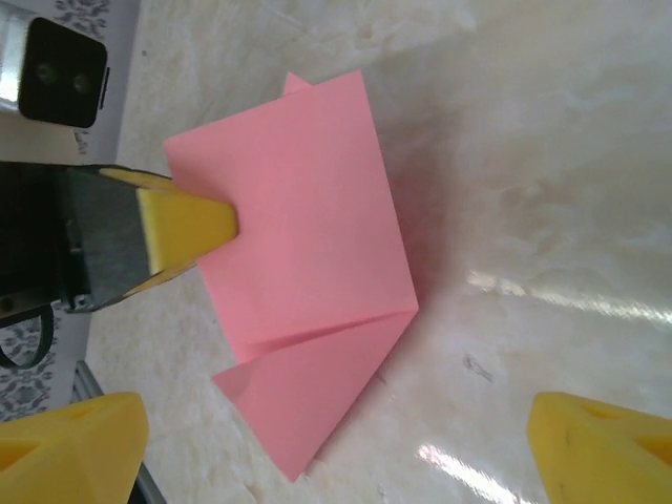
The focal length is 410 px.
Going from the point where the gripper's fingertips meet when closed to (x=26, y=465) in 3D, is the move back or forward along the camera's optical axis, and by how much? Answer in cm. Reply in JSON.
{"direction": "back", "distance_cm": 3.2}

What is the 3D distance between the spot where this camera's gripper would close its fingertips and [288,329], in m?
0.09

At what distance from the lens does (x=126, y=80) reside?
2.232 feet

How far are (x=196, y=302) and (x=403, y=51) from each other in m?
0.26

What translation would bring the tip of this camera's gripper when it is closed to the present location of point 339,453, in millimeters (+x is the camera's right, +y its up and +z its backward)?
(1, -66, -118)

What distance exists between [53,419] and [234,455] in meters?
0.24

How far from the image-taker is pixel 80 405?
83mm

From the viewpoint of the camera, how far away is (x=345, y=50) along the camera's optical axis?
24.5 cm

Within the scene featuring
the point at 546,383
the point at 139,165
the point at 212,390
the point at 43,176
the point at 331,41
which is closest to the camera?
the point at 546,383

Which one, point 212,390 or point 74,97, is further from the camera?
point 212,390

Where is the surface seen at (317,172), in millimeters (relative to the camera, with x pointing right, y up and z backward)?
(-7, 32, -160)

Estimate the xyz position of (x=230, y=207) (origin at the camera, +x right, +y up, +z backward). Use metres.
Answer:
(-0.043, 0.020, -0.168)

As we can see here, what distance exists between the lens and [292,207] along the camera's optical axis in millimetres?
164

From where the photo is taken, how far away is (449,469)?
6.48 inches

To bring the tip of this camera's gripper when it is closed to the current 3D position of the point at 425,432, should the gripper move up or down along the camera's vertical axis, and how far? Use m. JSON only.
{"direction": "down", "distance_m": 0.039}

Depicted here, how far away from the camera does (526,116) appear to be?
157 millimetres

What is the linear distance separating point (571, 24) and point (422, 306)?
12.2cm

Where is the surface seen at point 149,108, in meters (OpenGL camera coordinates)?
(-0.245, 0.194, -0.537)

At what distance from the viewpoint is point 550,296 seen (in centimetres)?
14.4

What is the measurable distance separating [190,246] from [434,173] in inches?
4.31

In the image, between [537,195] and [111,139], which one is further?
[111,139]

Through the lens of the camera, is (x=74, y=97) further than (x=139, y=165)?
No

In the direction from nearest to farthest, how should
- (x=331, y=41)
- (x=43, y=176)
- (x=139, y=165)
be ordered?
(x=43, y=176), (x=331, y=41), (x=139, y=165)

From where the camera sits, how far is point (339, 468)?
0.690 feet

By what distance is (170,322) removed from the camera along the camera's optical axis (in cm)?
40.1

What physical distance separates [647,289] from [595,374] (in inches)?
1.21

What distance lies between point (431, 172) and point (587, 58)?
71 millimetres
